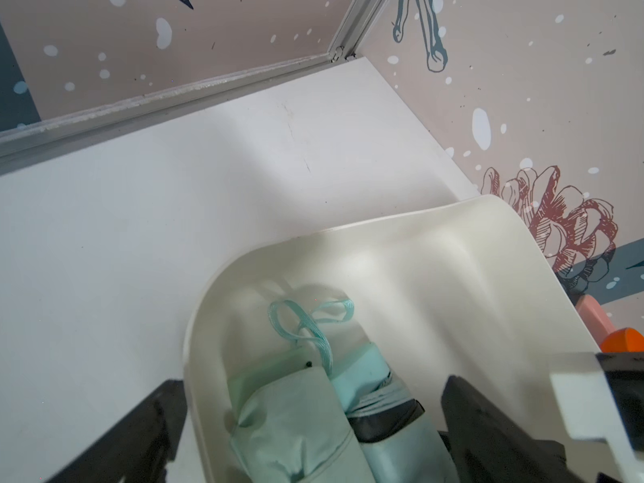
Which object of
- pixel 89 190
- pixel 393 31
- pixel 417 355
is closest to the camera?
pixel 89 190

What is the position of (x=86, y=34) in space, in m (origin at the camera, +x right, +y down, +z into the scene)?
(-0.183, -0.151, 0.202)

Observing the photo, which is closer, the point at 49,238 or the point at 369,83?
the point at 49,238

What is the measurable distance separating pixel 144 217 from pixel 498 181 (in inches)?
21.41

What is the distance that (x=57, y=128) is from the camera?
0.749ft

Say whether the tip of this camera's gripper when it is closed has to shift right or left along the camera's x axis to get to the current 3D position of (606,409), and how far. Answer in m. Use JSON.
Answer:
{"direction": "right", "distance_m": 0.127}

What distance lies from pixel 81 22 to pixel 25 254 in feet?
0.545

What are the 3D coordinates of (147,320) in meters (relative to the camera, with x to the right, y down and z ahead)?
(-0.110, 0.047, 0.169)

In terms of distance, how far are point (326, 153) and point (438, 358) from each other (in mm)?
237

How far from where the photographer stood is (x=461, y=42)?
425mm

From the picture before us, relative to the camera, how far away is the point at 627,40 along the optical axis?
342 mm

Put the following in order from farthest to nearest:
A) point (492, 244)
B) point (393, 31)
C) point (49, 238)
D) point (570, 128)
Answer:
point (393, 31) → point (570, 128) → point (492, 244) → point (49, 238)

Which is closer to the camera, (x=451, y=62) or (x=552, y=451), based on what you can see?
(x=552, y=451)

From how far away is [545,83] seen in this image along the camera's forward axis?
40.1cm

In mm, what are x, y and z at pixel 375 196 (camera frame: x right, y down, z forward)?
(64, -51, 330)

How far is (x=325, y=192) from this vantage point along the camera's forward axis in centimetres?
29.0

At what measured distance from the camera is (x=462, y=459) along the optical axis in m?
0.087

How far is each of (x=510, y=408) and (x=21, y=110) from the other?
52.0 centimetres

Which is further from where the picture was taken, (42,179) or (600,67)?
(600,67)

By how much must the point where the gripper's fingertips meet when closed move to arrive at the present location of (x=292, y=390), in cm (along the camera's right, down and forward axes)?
(-1.4, 2.9, 5.5)

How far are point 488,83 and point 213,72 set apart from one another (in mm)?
416

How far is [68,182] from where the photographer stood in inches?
6.92

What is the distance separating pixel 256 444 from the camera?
0.447ft

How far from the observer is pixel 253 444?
13.6 centimetres

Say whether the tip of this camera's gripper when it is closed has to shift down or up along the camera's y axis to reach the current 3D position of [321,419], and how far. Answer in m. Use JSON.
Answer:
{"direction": "down", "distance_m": 0.042}

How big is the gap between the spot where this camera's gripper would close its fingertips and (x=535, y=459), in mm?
60

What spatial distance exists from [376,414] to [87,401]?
167mm
